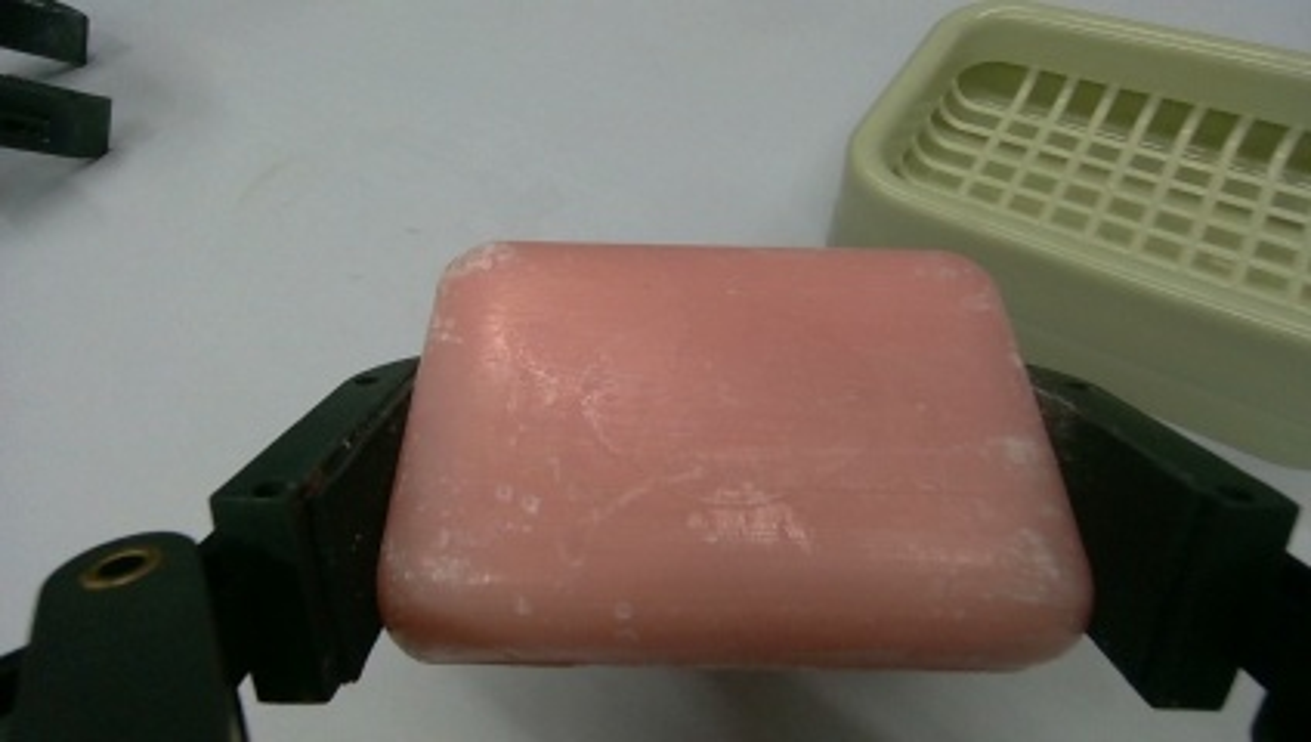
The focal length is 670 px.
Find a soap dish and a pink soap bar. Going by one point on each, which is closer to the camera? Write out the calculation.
Soap dish: pixel (1080, 146), depth ≈ 16.6 cm
Pink soap bar: pixel (731, 477), depth ≈ 7.0 cm
Compare the depths: 7.0 < 16.6
Closer: pink soap bar
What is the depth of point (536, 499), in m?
0.069
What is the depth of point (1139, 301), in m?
0.128
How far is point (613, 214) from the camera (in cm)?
20.0
